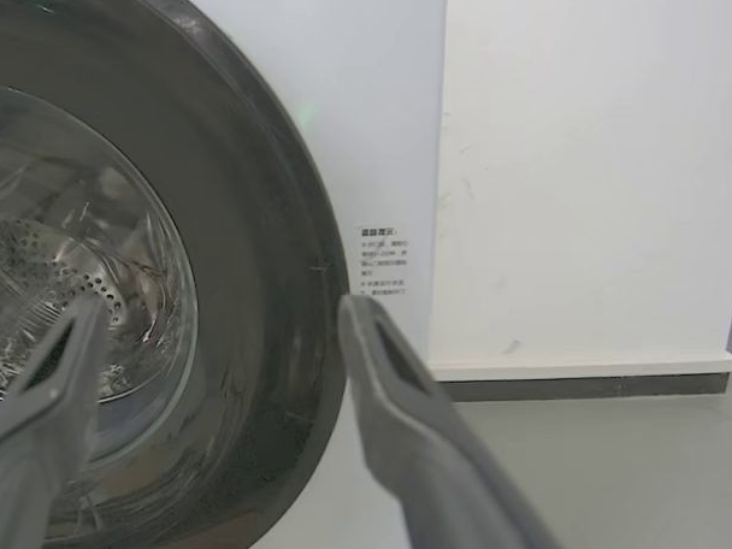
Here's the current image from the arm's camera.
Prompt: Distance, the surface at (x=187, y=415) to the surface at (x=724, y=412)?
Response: 39.9 in

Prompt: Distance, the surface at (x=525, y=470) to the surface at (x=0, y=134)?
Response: 34.0 in

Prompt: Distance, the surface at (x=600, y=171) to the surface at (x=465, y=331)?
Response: 12.7 in

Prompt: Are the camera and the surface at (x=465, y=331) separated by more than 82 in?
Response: no

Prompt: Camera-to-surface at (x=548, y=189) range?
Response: 40.1 in

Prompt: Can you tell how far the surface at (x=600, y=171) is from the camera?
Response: 40.0 in

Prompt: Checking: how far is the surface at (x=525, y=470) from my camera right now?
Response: 38.2 in

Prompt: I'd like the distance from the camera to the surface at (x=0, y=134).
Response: 14.3 in

